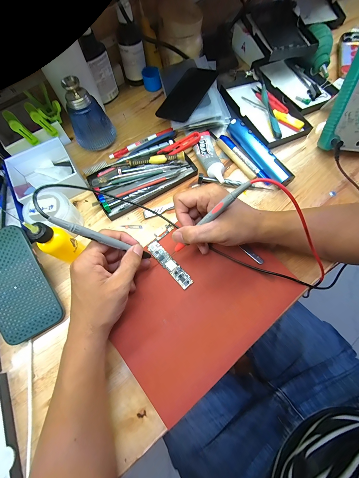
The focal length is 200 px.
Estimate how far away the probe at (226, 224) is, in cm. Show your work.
Edges: (175, 211), (258, 212)
Physical size across the view ≈ 10.5 cm
Size in pixels = √((258 − 175)² + (212 − 211)²) = 83 px
Depth = focal length × physical size / size in pixels = 200 × 10.5 / 83 = 25.3 cm
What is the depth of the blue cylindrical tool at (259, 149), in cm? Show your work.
Edges: (229, 122), (288, 184)
Physical size across the view ≈ 14.8 cm
Size in pixels = √((288 − 229)² + (184 − 122)²) = 86 px
Depth = focal length × physical size / size in pixels = 200 × 14.8 / 86 = 34.4 cm
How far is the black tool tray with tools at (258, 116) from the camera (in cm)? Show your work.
Edges: (234, 80), (295, 140)
Physical size across the view ≈ 16.7 cm
Size in pixels = √((295 − 234)² + (140 − 80)²) = 86 px
Depth = focal length × physical size / size in pixels = 200 × 16.7 / 86 = 38.8 cm
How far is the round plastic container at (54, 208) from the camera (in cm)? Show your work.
Edges: (22, 215), (81, 214)
Physical size across the view ≈ 8.8 cm
Size in pixels = √((81 − 22)² + (215 − 214)²) = 59 px
Depth = focal length × physical size / size in pixels = 200 × 8.8 / 59 = 29.8 cm
